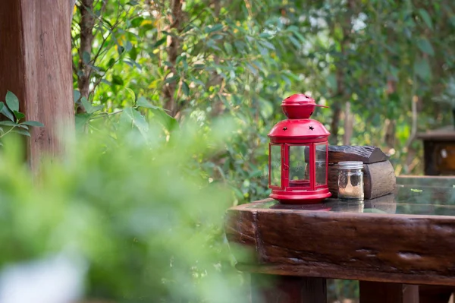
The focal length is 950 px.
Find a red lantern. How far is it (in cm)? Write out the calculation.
Position in the image: (298, 154)
Edges: (298, 203), (299, 94)
Size in pixels = √((299 - 298)² + (203 - 94)²) = 109 px
Real size ≈ 22.2 cm
Distance from the camera = focal length · real size / size in pixels = 950 · 22.2 / 109 = 193.5 cm
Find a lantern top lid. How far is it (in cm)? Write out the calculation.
Position in the image: (299, 106)
Edges: (281, 106), (327, 106)
Size in pixels = 327 - 281 = 46 px
Real size ≈ 9.2 cm
Distance from the camera = focal length · real size / size in pixels = 950 · 9.2 / 46 = 190.0 cm
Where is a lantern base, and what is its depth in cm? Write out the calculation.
Position in the image: (300, 196)
Edges: (270, 197), (331, 195)
Size in pixels = √((331 - 270)² + (197 - 195)²) = 61 px
Real size ≈ 12.2 cm
Distance from the camera = focal length · real size / size in pixels = 950 · 12.2 / 61 = 190.0 cm
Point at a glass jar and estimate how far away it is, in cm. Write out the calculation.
Position in the image: (350, 180)
Edges: (350, 161), (350, 199)
Size in pixels = 199 - 161 = 38 px
Real size ≈ 7.8 cm
Distance from the camera = focal length · real size / size in pixels = 950 · 7.8 / 38 = 195.0 cm
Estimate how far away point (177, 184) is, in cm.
97.0
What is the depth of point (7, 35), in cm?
178.2
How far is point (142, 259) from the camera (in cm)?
97.6
